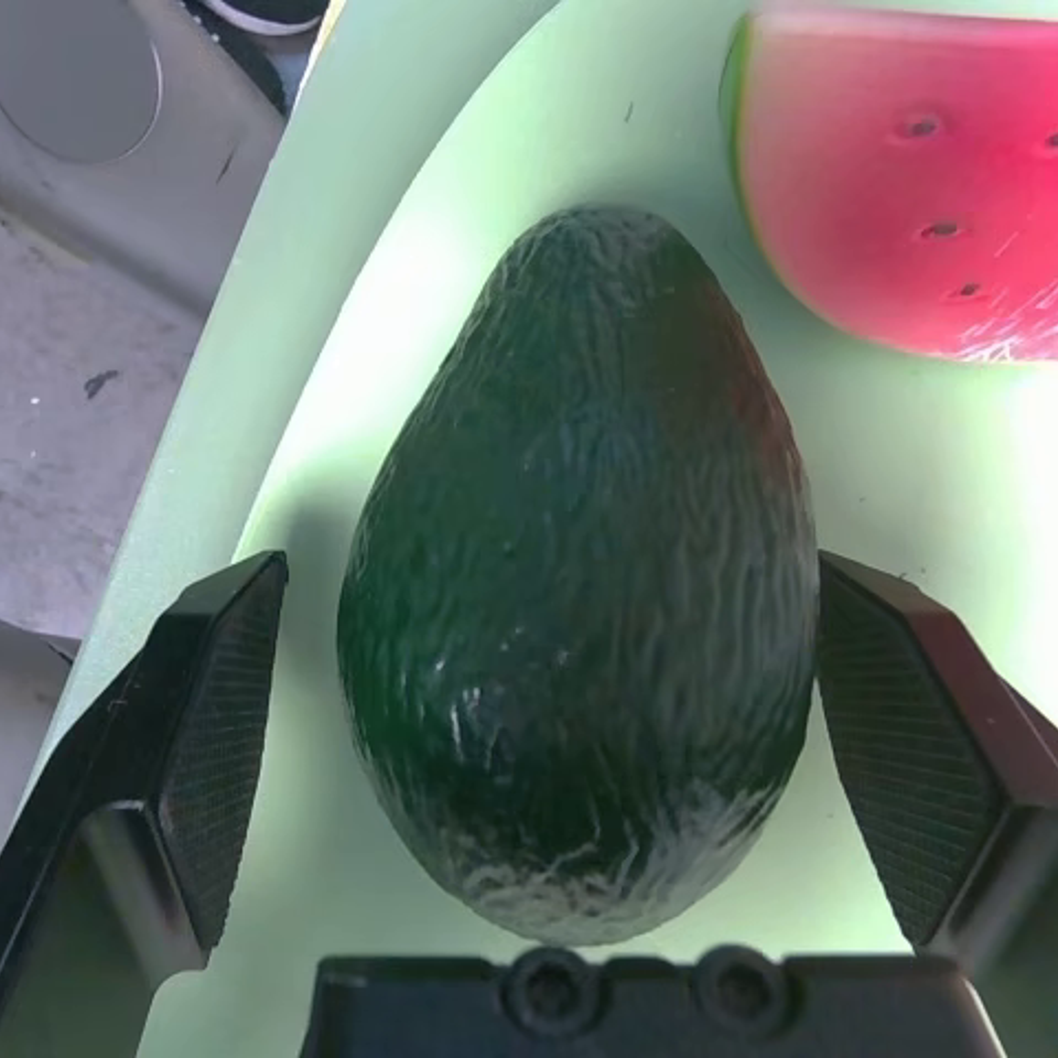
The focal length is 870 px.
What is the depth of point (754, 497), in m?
0.10
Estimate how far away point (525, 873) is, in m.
0.09
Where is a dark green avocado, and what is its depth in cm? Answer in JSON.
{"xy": [578, 565], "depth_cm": 9.3}
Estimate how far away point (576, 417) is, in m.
0.10
